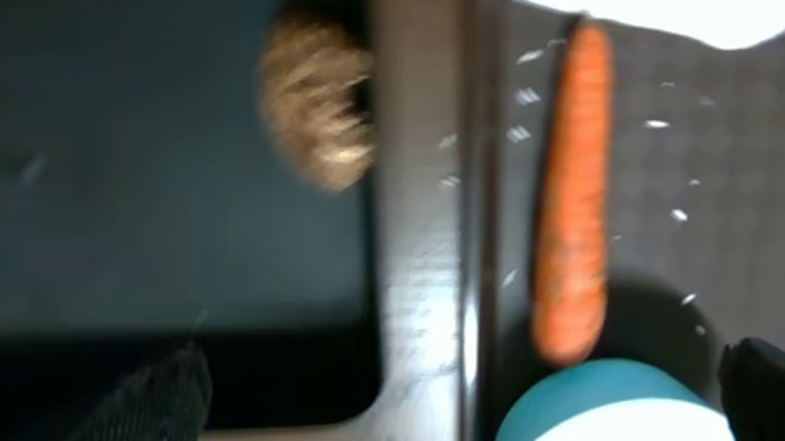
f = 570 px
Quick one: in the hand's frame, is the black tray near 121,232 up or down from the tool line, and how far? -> It's 4.7 centimeters down.
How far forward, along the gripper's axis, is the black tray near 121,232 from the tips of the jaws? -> Around 11.6 centimeters to go.
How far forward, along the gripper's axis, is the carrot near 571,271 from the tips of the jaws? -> Looks like 10.6 centimeters.
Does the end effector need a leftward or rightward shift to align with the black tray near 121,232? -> The answer is left.
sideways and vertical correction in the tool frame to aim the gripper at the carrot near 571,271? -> Shift 4.0 centimeters to the right and 5.7 centimeters down.
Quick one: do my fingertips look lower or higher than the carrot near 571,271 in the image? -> The fingertips are lower in the image.
